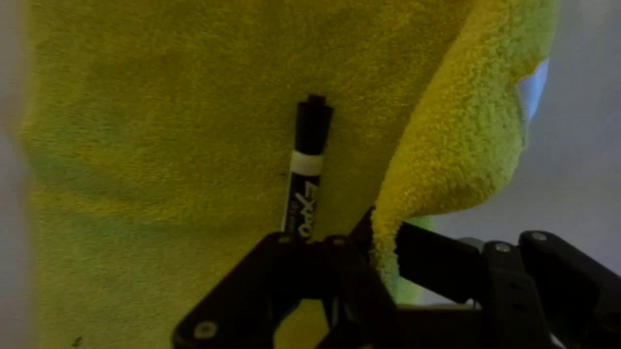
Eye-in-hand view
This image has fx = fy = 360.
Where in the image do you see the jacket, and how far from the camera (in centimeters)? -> I can't tell, because I don't see any jacket.
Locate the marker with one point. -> [308, 160]
